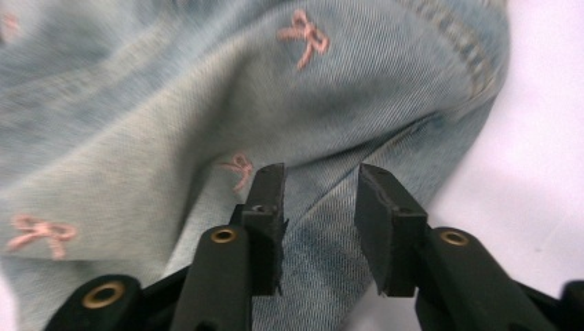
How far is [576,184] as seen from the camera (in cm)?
12.4

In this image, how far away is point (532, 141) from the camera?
136 millimetres

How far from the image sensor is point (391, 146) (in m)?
0.117

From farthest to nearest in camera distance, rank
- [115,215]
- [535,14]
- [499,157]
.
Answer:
[535,14] > [499,157] > [115,215]

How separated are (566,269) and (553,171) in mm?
41

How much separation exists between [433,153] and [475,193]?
0.030 meters

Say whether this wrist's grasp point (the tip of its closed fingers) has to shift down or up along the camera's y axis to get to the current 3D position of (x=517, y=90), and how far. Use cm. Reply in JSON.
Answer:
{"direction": "up", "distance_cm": 4.5}

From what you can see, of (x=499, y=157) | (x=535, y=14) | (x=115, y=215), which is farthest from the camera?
(x=535, y=14)

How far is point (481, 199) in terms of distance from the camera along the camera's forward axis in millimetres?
126

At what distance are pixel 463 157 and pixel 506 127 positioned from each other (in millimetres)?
38

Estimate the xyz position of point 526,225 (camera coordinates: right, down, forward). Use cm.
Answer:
(9.4, 2.4, 11.9)

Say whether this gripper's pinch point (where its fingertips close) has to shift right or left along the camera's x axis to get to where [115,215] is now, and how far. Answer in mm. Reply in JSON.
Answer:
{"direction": "left", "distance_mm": 75}

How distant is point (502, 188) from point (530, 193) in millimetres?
11

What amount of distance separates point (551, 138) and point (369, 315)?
11.9 centimetres

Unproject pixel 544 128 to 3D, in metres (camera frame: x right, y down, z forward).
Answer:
(0.118, -0.017, 0.138)

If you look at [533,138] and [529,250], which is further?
[533,138]

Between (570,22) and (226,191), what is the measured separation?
8.25 inches

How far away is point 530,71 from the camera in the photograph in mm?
155

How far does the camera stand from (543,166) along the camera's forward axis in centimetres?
13.0

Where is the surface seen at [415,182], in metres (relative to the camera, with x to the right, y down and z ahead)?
(0.046, 0.007, 0.112)

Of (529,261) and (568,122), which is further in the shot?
(568,122)

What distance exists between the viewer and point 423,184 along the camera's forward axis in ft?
0.370

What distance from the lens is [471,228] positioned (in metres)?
0.121

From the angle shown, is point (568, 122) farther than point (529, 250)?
Yes

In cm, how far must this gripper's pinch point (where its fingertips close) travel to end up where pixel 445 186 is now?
5.2

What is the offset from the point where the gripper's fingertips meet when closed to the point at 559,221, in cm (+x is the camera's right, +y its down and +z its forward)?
(9.8, 1.6, 0.6)

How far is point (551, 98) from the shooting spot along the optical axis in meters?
0.146
